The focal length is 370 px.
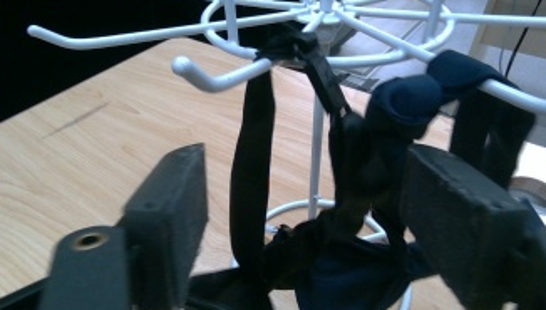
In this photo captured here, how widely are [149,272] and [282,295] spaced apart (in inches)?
8.64

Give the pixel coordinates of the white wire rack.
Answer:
(325, 9)

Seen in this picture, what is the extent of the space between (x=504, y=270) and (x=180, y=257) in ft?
0.204

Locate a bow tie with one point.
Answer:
(342, 273)

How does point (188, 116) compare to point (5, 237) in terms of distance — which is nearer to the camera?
point (5, 237)

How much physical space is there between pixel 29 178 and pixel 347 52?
1.756m

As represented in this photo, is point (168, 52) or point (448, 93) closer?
point (448, 93)

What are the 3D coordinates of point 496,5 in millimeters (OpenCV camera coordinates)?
(749, -500, 1197)

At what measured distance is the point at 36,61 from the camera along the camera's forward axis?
0.902 meters

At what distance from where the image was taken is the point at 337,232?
141mm

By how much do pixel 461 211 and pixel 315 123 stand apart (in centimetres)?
12.1

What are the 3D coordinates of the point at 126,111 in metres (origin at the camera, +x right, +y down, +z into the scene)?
(-0.181, -0.054, 0.452)

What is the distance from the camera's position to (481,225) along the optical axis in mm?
66

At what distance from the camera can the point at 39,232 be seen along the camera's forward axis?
1.043 ft

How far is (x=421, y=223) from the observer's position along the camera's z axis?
0.285 feet

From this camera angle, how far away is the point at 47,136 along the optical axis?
418 mm

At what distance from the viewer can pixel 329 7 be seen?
5.82 inches

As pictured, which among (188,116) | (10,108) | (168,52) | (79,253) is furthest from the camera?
(10,108)

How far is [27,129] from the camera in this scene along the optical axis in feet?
1.404
